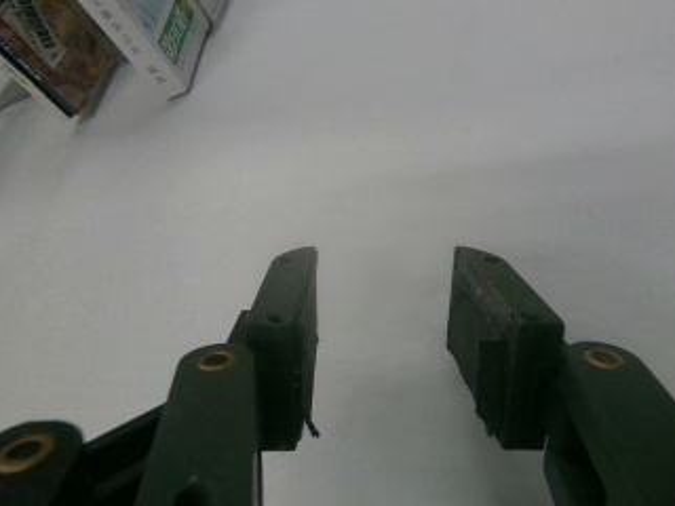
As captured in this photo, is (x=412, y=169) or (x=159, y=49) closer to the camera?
(x=412, y=169)

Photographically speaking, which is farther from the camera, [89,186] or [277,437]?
[89,186]

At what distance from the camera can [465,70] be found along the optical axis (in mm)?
175

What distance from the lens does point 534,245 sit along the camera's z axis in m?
0.13

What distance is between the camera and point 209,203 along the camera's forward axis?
19.7 cm

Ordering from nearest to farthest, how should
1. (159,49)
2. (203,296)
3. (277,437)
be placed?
(277,437), (203,296), (159,49)

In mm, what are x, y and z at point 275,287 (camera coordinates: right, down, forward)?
(-11, 6, 85)

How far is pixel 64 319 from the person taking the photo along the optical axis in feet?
0.65

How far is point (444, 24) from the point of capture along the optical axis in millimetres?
193

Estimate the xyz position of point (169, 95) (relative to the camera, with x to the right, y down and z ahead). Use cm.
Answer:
(-9.1, -8.5, 24.8)

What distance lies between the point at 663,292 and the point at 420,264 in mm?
62

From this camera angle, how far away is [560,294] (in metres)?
0.12

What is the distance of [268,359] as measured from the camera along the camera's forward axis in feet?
0.24

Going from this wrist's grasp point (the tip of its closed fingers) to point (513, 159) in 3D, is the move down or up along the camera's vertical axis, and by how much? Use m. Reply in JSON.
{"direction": "up", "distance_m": 0.037}

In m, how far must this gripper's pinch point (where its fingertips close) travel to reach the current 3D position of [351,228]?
0.05

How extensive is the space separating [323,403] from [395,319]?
3.2 centimetres

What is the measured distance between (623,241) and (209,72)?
220 millimetres

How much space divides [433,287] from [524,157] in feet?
0.17

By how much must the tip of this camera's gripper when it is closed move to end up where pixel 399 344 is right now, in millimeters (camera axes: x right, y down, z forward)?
(7, 19, 18)

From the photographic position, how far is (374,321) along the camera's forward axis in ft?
0.45

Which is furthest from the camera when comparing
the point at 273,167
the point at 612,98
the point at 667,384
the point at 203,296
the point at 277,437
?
the point at 273,167

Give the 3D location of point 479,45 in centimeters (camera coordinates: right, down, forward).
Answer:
(5.6, -8.1, 17.8)

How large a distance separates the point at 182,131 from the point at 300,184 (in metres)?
0.09

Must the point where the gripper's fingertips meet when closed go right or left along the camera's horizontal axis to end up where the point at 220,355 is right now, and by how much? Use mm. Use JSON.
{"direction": "left", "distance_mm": 28}

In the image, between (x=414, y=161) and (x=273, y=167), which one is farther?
(x=273, y=167)

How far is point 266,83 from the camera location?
0.738 feet

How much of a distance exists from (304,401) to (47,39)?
0.929 ft
